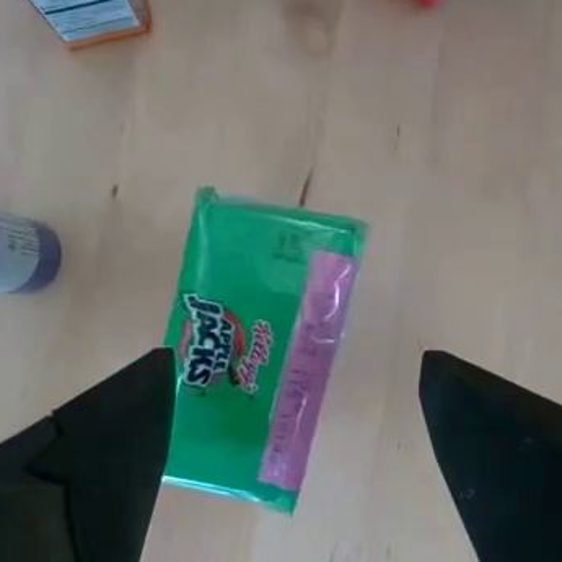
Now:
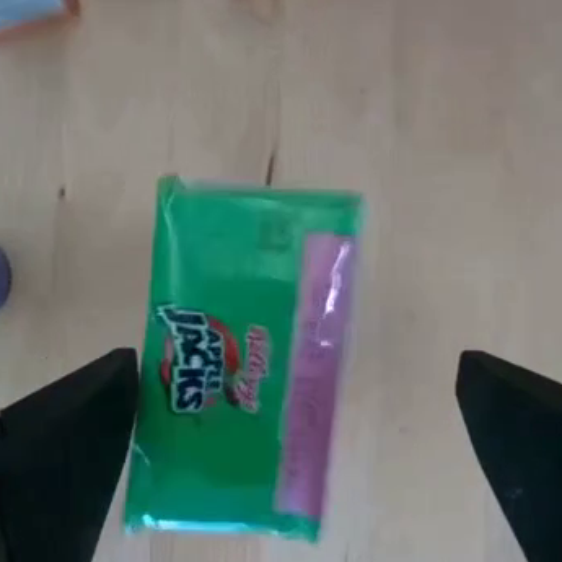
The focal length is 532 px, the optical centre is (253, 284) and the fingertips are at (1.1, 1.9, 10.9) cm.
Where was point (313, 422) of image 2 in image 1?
[301, 408]
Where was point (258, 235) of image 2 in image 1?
[274, 246]
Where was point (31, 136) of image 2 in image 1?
[95, 137]
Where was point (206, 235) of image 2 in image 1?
[231, 240]
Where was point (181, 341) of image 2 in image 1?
[199, 325]
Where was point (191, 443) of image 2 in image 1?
[196, 412]
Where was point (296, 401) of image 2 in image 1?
[288, 388]
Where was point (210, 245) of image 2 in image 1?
[234, 249]
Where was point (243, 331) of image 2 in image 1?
[251, 324]
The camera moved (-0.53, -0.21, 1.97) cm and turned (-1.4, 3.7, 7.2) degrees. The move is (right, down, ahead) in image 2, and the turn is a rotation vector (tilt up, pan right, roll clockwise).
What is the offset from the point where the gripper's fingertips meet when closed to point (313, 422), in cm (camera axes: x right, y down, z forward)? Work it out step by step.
In image 1: (301, 408)
Lens distortion: small
Without the rotation = (301, 408) rotated by (1.4, -3.7, -7.2) degrees = (281, 389)
Disparity in y = 389 - 422 = -33 px
Pixels from centre = 389 - 284 = 105 px
Depth = (focal length * move down - pixels from centre * move ahead) / disparity = (532 * (-0.21) - 105 * 1.97) / (-33) = (-111.72 - 206.85) / (-33) = -318.57 / (-33) = 9.7 cm
Right of the camera = (x - centre x) * depth / focal length = (313 - 253) * 9.7 / 532 = 1.1 cm
Down from the camera = (y - centre y) * depth / focal length = (422 - 284) * 9.7 / 532 = 2.5 cm
Offset = (right, down, depth) - fingertips = (1.1, 2.5, 9.7) - (1.1, 1.9, 10.9) = (0.0, 0.6, -1.2) cm
Between the fingers? yes
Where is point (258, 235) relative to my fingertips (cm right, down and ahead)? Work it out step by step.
In image 1: (274, 246)
Lens distortion: small
Without the rotation = (274, 246) rotated by (1.4, -3.7, -7.2) degrees = (234, 233)
Disparity in x = 234 - 258 = -24 px
Pixels from centre = 234 - 253 = -19 px
Depth = (focal length * move right - pixels from centre * move ahead) / disparity = (532 * (-0.53) - (-19) * 1.97) / (-24) = (-281.96 - (-37.43)) / (-24) = -244.53 / (-24) = 10.2 cm
Right of the camera = (x - centre x) * depth / focal length = (258 - 253) * 10.2 / 532 = 0.1 cm
Down from the camera = (y - centre y) * depth / focal length = (235 - 284) * 10.2 / 532 = -0.9 cm
Offset = (right, down, depth) - fingertips = (0.1, -0.9, 10.2) - (1.1, 1.9, 10.9) = (-1.0, -2.8, -0.7) cm
Between the fingers? no
